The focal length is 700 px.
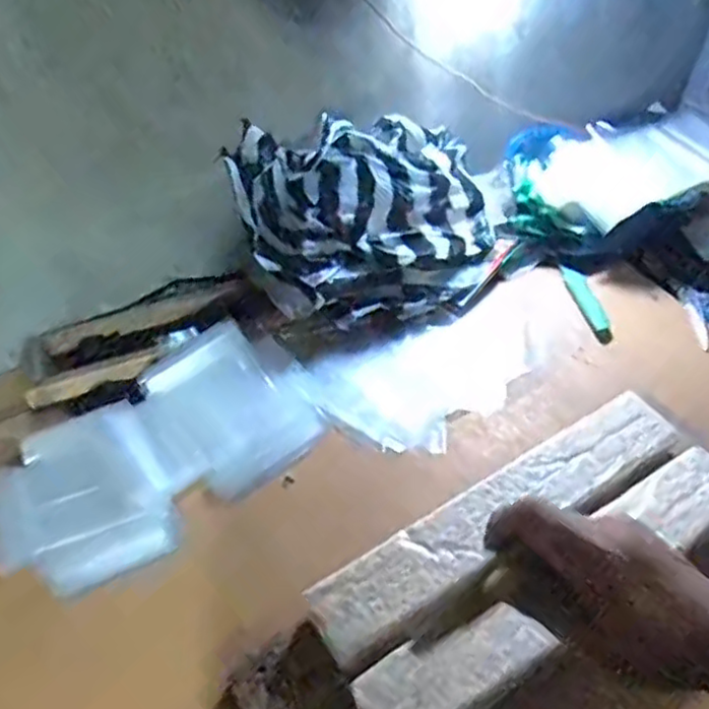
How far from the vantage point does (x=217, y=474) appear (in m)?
0.721

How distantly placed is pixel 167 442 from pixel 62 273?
237 mm

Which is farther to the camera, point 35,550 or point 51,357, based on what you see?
point 51,357

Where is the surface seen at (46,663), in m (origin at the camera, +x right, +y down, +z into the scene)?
(-0.259, 0.260, 0.590)

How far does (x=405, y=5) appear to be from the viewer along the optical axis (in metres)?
0.757

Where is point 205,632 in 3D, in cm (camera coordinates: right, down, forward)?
(-13.7, 25.6, 64.7)

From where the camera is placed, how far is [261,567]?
684 mm

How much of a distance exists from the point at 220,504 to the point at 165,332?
8.74 inches

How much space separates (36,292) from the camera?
79.3 cm

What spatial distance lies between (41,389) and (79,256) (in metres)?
0.155

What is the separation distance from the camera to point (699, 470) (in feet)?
2.028

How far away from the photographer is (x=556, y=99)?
1.092 m

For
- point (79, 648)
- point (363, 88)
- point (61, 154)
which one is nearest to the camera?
point (79, 648)

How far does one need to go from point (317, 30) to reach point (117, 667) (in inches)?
25.86

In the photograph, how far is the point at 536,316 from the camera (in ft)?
2.831

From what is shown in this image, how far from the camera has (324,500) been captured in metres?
0.719

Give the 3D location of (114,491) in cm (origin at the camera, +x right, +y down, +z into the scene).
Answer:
(-23.6, 13.4, 69.1)

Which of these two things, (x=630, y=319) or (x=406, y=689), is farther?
(x=630, y=319)

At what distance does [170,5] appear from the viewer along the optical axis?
2.253ft

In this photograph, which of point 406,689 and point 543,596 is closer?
point 543,596

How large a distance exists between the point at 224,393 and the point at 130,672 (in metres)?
0.287

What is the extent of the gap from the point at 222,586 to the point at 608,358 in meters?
0.492

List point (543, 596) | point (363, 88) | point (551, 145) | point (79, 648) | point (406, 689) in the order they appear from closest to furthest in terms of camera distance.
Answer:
point (543, 596) < point (406, 689) < point (79, 648) < point (363, 88) < point (551, 145)
